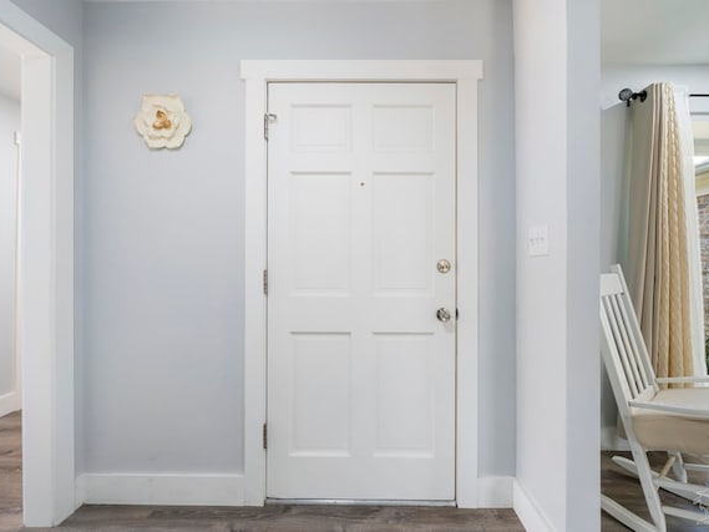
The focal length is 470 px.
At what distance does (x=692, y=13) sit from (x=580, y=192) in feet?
4.94

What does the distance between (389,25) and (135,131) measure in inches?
50.1

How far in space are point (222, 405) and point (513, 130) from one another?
72.8 inches

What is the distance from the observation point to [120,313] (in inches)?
88.2

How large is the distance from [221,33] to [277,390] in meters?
1.67

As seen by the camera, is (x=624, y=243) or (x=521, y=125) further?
(x=624, y=243)

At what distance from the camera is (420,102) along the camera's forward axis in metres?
2.19

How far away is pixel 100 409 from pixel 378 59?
207cm

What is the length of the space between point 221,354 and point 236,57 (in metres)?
1.37

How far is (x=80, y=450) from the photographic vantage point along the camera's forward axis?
2.22 metres

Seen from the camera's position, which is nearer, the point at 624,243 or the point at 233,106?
the point at 233,106

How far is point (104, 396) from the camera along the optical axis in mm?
2239

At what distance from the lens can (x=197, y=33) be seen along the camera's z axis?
2208 mm

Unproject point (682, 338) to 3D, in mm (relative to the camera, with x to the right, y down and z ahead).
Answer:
(1822, 401, 2591)

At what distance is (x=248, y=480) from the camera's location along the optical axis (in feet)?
7.17

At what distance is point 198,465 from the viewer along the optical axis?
2216mm

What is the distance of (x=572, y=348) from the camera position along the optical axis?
1.59 meters

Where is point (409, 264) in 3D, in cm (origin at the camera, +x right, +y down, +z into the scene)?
(26, -1, 220)

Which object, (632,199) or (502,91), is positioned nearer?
(502,91)

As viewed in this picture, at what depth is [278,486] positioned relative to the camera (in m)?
2.21

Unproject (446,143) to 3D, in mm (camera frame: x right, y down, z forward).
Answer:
(426, -564, 2179)
